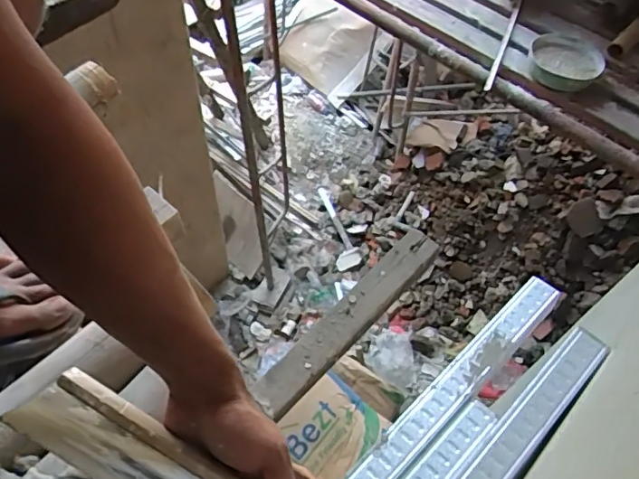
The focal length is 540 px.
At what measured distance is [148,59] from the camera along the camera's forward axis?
1.738m

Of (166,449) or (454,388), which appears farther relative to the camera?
(454,388)

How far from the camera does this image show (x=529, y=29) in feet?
4.634

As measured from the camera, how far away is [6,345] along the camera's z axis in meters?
0.525

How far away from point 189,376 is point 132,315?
6.5 cm

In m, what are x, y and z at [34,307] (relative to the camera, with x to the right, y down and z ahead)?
(-0.284, 0.068, 0.536)

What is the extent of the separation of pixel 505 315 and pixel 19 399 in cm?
49.5

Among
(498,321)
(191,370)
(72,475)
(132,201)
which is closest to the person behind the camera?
(132,201)

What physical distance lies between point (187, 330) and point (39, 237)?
109mm

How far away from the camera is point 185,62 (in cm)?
201.6

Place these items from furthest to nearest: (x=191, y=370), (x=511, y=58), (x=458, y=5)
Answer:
1. (x=458, y=5)
2. (x=511, y=58)
3. (x=191, y=370)

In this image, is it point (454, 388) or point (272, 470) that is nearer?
point (272, 470)

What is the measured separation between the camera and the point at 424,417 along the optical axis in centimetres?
52.2

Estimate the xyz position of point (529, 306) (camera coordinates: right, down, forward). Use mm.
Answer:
(235, 75, 599)

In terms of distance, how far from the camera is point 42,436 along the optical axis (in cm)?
29.4

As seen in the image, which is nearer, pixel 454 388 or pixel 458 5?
pixel 454 388

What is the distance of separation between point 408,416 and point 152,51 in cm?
156.9

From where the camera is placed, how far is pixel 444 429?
20.40 inches

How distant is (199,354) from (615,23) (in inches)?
61.32

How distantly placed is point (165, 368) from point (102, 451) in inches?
2.68

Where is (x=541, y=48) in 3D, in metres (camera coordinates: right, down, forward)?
(0.575, -0.495, 1.390)

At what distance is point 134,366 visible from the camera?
0.510 metres

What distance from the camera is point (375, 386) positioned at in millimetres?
2295
